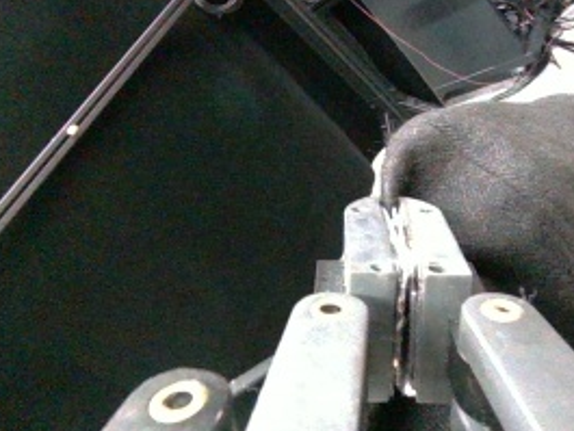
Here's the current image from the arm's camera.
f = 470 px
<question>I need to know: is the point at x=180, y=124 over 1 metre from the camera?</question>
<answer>Yes</answer>
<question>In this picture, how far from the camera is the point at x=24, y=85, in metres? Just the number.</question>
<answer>1.17</answer>
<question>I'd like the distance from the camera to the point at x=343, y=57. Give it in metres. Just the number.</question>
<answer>1.57</answer>
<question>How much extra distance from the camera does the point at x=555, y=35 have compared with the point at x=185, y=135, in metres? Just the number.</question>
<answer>0.27</answer>
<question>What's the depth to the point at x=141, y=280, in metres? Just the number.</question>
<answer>1.28</answer>
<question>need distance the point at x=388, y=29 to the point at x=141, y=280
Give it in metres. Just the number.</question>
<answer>1.16</answer>
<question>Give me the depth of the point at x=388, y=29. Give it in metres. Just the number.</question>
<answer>1.62</answer>
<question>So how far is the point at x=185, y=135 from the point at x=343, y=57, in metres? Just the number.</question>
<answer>0.60</answer>
